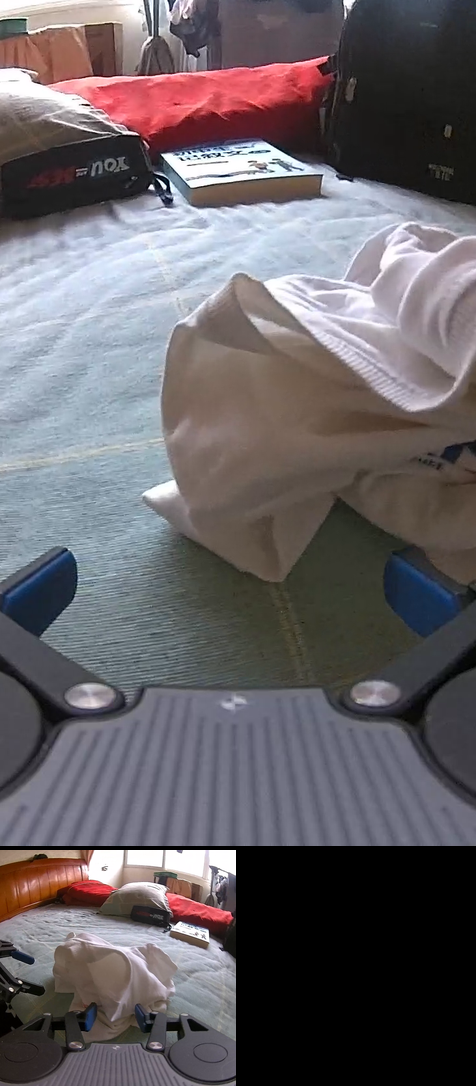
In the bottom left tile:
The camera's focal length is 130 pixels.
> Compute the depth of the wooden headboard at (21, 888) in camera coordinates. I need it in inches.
The range from the camera to the wooden headboard at (21, 888) is 33.3 in.
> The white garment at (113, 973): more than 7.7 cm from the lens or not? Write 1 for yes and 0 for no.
1
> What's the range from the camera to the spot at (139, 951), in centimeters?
From where the picture was taken, the spot at (139, 951) is about 21.2 cm away.
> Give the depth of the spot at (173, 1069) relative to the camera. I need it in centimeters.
Relative to the camera, the spot at (173, 1069) sits at a depth of 3.9 cm.
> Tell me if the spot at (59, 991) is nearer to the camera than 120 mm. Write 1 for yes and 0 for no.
0
